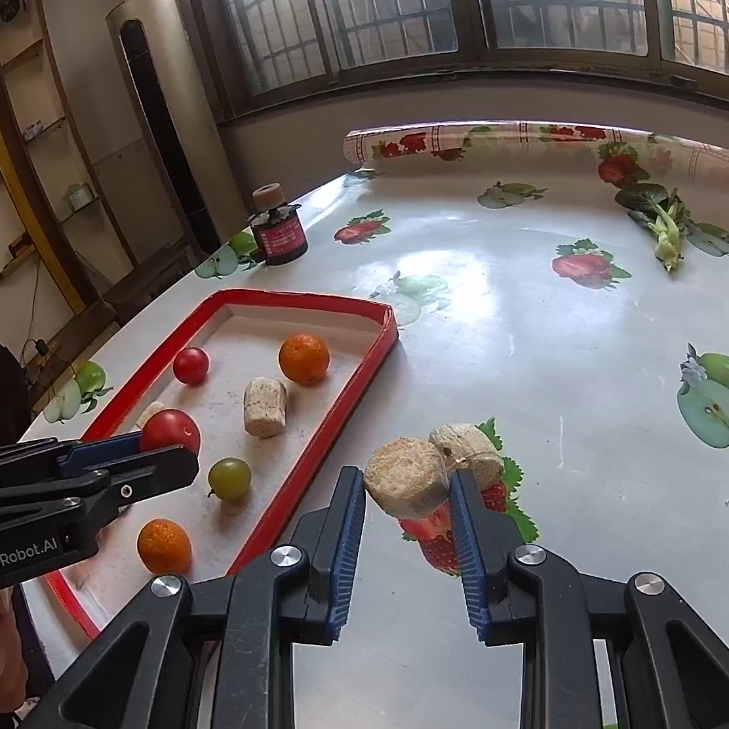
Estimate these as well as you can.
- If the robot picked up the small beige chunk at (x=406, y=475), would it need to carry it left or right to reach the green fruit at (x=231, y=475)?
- Left.
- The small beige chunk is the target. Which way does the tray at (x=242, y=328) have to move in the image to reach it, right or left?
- Right.
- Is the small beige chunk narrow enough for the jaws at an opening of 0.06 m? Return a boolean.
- True
